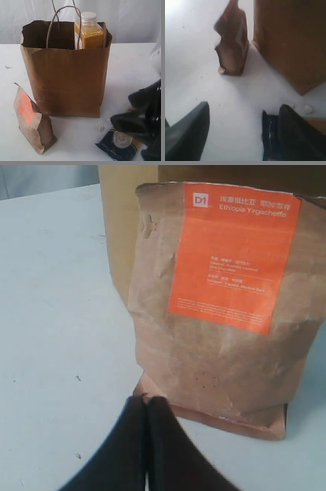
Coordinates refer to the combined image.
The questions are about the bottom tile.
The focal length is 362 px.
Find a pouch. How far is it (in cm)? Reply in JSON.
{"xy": [232, 312], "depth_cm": 24.8}
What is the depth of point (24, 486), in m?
0.263
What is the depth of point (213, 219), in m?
0.242
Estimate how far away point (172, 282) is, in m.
0.260
